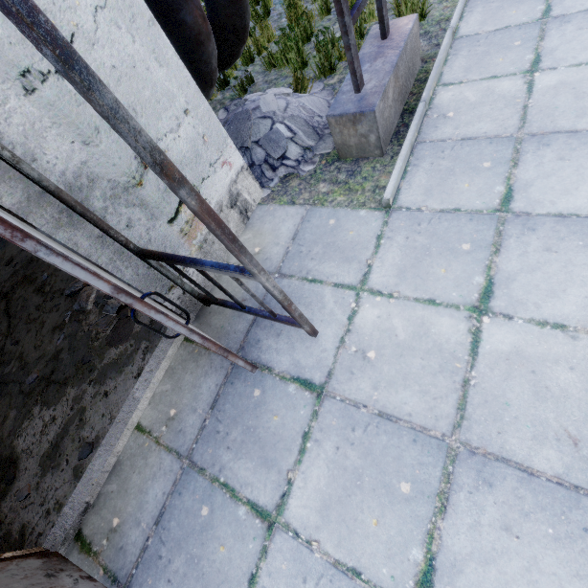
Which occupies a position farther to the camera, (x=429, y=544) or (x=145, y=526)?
(x=145, y=526)

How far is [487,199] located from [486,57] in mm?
2296

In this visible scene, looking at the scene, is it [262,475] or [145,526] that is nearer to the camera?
[262,475]

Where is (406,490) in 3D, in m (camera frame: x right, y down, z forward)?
(0.76, 1.32, 2.04)

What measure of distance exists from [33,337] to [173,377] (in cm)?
286

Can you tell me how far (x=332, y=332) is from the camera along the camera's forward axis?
9.22ft

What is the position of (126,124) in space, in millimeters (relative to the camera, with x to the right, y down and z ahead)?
(-618, -629, 1148)

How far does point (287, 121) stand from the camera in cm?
427

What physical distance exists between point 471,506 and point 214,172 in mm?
3692

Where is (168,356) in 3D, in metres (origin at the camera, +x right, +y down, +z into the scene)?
(-1.38, 0.69, 3.37)

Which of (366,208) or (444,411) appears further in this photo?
(366,208)

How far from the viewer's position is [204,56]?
3.69m

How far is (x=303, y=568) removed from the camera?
206 centimetres

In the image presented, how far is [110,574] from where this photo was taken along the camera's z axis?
2551 millimetres

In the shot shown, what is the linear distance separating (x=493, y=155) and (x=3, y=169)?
4057mm

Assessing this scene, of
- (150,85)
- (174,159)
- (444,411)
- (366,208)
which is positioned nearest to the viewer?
(444,411)

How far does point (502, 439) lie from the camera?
1973 mm

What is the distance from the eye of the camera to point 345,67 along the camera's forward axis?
4966 mm

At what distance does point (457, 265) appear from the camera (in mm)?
2652

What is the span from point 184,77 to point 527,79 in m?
3.63

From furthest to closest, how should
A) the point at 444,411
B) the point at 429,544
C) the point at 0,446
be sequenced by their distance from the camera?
1. the point at 0,446
2. the point at 444,411
3. the point at 429,544

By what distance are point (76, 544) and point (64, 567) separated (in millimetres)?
294

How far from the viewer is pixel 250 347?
3.09m
